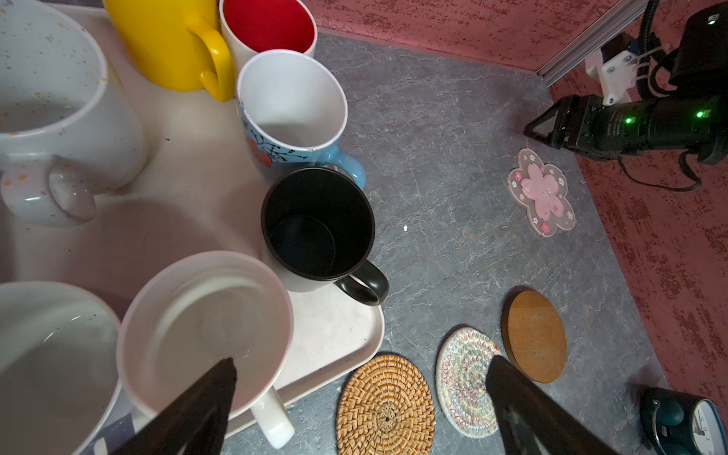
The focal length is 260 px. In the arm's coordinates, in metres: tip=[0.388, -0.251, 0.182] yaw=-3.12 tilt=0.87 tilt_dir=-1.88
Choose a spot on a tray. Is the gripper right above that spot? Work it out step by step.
Tray: pixel (188, 207)
Spot straight below the gripper: (294, 344)
Gap right in the image ≈ -0.108 m
Gap up in the image ≈ 0.113 m
Image right, in the arm's axes = (cos(yaw), sin(yaw)) = (cos(-3.12), sin(-3.12)) = (-1.000, -0.022)
Image up, in the arm's axes = (-sin(yaw), cos(yaw)) = (0.022, -1.000)
Move = gap right × image right + gap up × image up = -0.108 × (-1.000, -0.022) + 0.113 × (0.022, -1.000) = (0.110, -0.111) m
Goal = tip + move = (0.388, -0.251) + (0.110, -0.111) = (0.498, -0.362) m
Length of the move = √(0.110² + (-0.111)²) = 0.156 m
Lined up (within 0.02 m)? 0.156 ≥ 0.02, so no
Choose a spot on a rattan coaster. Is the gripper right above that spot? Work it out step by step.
Rattan coaster: pixel (385, 418)
Spot straight below the gripper: (294, 344)
Gap right in the image ≈ 0.092 m
Gap up in the image ≈ -0.065 m
Image right, in the arm's axes = (cos(yaw), sin(yaw)) = (cos(-3.12), sin(-3.12)) = (-1.000, -0.022)
Image up, in the arm's axes = (-sin(yaw), cos(yaw)) = (0.022, -1.000)
Move = gap right × image right + gap up × image up = 0.092 × (-1.000, -0.022) + (-0.065) × (0.022, -1.000) = (-0.093, 0.063) m
Goal = tip + move = (0.388, -0.251) + (-0.093, 0.063) = (0.295, -0.188) m
Length of the move = √((-0.093)² + 0.063²) = 0.112 m
Lined up (within 0.02 m)? 0.112 ≥ 0.02, so no
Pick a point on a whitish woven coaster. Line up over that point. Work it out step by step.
Whitish woven coaster: pixel (468, 349)
Spot straight below the gripper: (294, 344)
Gap right in the image ≈ 0.204 m
Gap up in the image ≈ -0.012 m
Image right, in the arm's axes = (cos(yaw), sin(yaw)) = (cos(-3.12), sin(-3.12)) = (-1.000, -0.022)
Image up, in the arm's axes = (-sin(yaw), cos(yaw)) = (0.022, -1.000)
Move = gap right × image right + gap up × image up = 0.204 × (-1.000, -0.022) + (-0.012) × (0.022, -1.000) = (-0.204, 0.008) m
Goal = tip + move = (0.388, -0.251) + (-0.204, 0.008) = (0.184, -0.243) m
Length of the move = √((-0.204)² + 0.008²) = 0.204 m
Lined up before moving (within 0.02 m)? 0.204 ≥ 0.02, so no
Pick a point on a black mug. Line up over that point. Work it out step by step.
Black mug: pixel (317, 215)
Spot straight below the gripper: (294, 344)
Gap right in the image ≈ 0.012 m
Gap up in the image ≈ 0.117 m
Image right, in the arm's axes = (cos(yaw), sin(yaw)) = (cos(-3.12), sin(-3.12)) = (-1.000, -0.022)
Image up, in the arm's axes = (-sin(yaw), cos(yaw)) = (0.022, -1.000)
Move = gap right × image right + gap up × image up = 0.012 × (-1.000, -0.022) + 0.117 × (0.022, -1.000) = (-0.009, -0.117) m
Goal = tip + move = (0.388, -0.251) + (-0.009, -0.117) = (0.379, -0.368) m
Length of the move = √((-0.009)² + (-0.117)²) = 0.117 m
Lined up before moving (within 0.02 m)? 0.117 ≥ 0.02, so no
